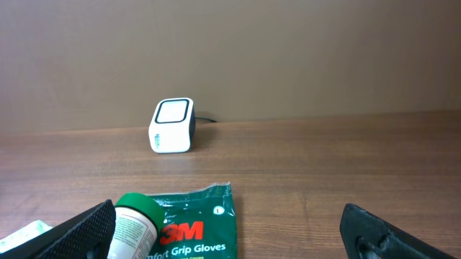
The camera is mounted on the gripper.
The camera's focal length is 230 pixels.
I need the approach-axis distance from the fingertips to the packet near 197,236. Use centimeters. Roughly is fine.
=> 14 cm
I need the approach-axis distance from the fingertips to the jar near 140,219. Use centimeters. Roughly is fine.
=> 13 cm
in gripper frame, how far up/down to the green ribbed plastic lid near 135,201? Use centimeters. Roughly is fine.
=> 12 cm down
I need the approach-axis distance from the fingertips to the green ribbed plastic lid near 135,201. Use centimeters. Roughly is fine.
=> 15 cm
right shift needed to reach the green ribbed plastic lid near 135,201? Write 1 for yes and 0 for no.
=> 0
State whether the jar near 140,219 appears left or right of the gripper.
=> left
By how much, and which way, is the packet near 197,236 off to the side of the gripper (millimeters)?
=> 39 mm left
